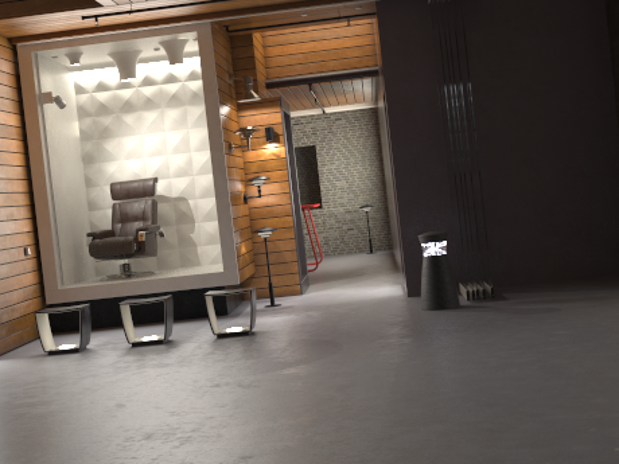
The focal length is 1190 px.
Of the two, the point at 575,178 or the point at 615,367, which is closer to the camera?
the point at 615,367

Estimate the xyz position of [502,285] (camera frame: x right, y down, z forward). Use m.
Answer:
(1.95, 0.54, 12.11)

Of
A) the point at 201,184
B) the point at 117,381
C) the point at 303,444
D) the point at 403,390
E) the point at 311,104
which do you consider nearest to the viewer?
the point at 303,444

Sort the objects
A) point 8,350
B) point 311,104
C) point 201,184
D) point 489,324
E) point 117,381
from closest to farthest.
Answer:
point 117,381, point 489,324, point 8,350, point 201,184, point 311,104

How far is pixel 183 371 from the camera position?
844 centimetres

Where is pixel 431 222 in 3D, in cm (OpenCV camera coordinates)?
(123, -10, 1213)

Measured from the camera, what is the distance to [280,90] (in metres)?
15.4

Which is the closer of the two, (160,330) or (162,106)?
(160,330)

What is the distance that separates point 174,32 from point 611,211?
4.76 meters

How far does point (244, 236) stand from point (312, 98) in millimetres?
4741

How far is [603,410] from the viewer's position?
5611mm

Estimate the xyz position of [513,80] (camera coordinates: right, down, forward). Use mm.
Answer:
(2045, -1528, 12021)

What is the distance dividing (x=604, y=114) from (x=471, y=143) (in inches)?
62.8

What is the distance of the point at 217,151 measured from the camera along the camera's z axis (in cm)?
1206

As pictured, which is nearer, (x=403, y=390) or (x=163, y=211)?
(x=403, y=390)

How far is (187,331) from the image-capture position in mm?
11153

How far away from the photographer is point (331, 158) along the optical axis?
70.7 ft

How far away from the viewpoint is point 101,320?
12.4 meters

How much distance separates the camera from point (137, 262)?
13.8 m

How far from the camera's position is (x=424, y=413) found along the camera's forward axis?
6.00 metres

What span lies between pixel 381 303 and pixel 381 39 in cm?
267

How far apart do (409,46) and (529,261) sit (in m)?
2.49

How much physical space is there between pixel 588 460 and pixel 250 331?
19.1 ft
